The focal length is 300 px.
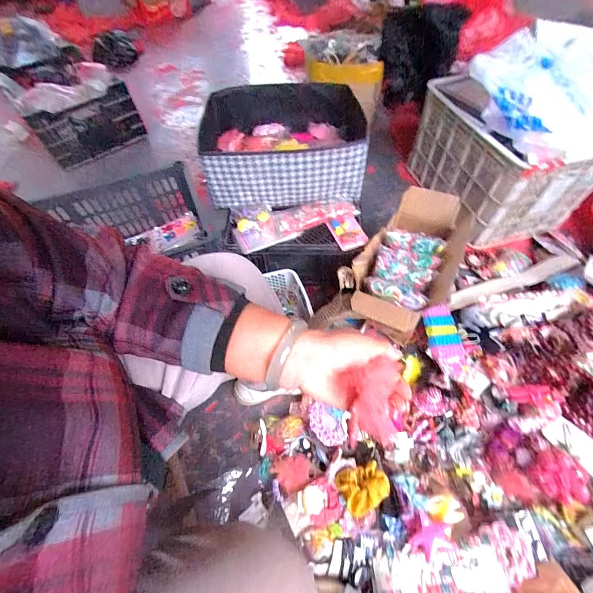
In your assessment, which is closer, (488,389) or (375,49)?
(488,389)

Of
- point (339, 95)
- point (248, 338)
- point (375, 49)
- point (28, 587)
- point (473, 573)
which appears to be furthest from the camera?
point (375, 49)

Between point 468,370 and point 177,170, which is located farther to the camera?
point 177,170

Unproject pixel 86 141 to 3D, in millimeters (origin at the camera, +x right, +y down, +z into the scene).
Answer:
(-949, -699, 1368)

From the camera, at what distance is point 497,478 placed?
2.069ft

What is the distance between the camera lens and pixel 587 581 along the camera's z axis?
0.50m

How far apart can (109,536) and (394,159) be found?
132.9 cm

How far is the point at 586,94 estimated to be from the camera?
2.505 feet

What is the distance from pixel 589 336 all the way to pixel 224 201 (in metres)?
0.94

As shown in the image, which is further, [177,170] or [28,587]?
[177,170]

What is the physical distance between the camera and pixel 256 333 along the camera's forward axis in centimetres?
29.0

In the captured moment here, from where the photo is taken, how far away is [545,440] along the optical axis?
2.105ft

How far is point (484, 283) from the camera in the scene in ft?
2.92

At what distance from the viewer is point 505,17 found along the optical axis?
3.661ft

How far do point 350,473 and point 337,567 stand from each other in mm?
172

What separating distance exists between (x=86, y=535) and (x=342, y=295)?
0.61 metres

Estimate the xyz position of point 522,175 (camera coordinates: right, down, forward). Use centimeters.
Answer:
(57.0, -30.5, 76.3)

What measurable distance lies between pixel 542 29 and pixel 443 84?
261 mm

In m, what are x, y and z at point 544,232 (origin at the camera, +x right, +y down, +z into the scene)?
(0.837, -0.216, 1.021)

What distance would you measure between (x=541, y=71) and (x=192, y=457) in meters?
1.27

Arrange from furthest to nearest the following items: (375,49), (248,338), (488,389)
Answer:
(375,49)
(488,389)
(248,338)

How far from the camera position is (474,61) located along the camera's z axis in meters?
0.72

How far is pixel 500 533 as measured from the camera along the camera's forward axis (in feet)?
1.82
